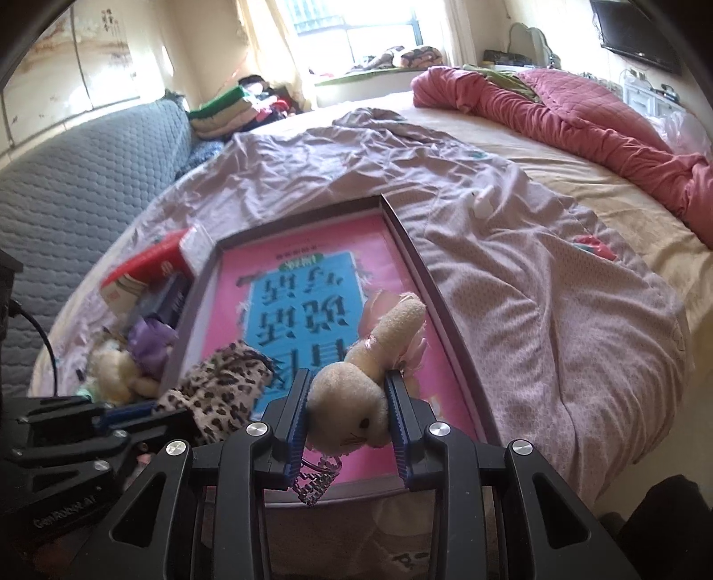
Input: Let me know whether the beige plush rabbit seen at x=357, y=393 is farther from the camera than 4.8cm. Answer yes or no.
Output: yes
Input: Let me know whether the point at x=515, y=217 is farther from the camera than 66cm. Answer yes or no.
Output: no
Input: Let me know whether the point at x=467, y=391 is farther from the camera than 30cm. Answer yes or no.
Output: no
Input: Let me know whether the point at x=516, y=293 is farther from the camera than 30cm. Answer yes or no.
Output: no
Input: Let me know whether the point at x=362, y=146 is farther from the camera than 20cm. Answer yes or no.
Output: yes
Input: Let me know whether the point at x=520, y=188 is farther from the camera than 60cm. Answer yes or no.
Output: no
